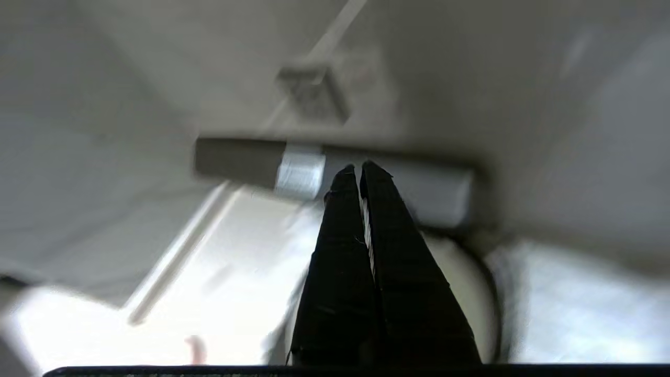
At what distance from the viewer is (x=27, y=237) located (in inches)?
22.89

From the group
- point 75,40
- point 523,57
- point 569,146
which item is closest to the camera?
point 523,57

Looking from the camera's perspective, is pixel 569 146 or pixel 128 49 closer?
pixel 569 146

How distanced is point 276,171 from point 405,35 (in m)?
0.230

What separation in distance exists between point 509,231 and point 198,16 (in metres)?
0.579

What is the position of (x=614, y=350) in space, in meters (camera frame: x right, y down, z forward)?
(0.350, 0.198, 0.419)

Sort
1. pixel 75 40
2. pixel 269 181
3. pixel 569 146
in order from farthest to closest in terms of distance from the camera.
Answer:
pixel 75 40, pixel 569 146, pixel 269 181

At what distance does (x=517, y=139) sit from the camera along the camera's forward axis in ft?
1.334

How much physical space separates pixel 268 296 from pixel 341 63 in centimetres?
46.4

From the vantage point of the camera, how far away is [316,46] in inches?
17.12

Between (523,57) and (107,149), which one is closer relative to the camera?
(523,57)

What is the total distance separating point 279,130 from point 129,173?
1.133 ft

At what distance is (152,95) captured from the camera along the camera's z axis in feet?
2.389

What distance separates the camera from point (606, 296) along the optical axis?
449 mm

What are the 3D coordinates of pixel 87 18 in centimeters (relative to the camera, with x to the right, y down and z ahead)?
(-44.8, -31.5, 61.2)

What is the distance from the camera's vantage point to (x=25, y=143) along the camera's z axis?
565 millimetres

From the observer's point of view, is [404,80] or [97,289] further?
[97,289]

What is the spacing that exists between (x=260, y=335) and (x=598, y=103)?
23.91 inches

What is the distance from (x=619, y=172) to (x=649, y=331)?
0.687ft

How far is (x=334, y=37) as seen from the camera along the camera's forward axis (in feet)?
1.353

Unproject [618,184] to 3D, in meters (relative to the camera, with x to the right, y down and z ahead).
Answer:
(0.332, -0.008, 0.391)

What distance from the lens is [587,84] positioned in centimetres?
32.1

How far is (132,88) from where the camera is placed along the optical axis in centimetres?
69.2
